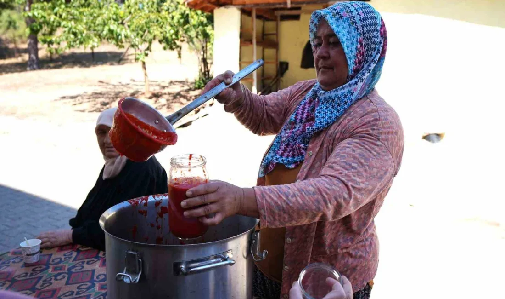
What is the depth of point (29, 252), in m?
2.785
